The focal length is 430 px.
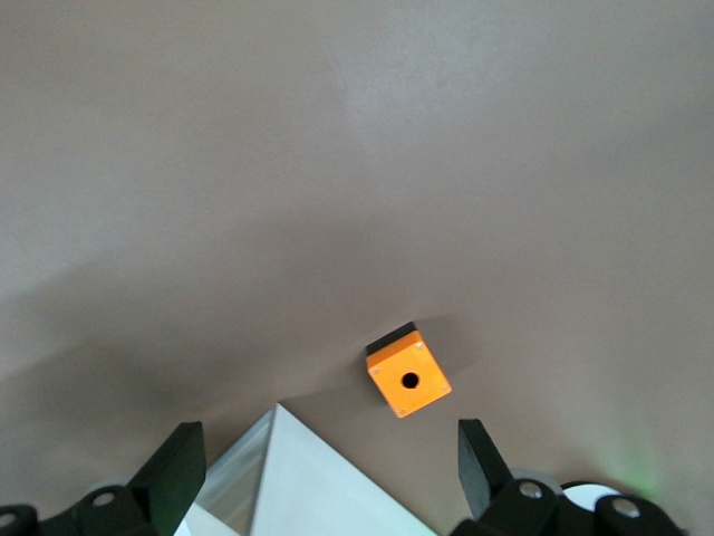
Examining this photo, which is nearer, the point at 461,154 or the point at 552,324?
the point at 461,154

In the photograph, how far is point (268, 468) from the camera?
0.446m

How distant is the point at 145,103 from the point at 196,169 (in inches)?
3.43

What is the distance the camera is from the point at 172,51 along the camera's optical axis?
1.512 ft

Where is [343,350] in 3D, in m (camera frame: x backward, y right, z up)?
(-0.559, -0.021, -0.104)

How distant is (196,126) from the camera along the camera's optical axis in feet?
1.581

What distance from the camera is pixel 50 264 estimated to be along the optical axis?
0.515m

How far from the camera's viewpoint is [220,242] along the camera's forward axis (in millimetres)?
517

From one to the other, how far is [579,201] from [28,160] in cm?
64.4

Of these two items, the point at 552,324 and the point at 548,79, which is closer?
the point at 548,79

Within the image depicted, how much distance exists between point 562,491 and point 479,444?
2.019 feet

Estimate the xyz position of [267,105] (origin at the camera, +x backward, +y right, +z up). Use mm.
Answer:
(-479, -103, 183)

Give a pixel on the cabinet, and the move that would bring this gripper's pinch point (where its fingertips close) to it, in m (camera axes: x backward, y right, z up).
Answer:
[302, 486], offset (-0.304, -0.051, -0.176)

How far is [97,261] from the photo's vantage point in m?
0.517

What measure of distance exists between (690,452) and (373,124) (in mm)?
651

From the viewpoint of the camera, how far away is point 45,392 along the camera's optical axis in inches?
21.99

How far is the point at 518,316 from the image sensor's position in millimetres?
557

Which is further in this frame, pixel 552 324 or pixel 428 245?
pixel 552 324
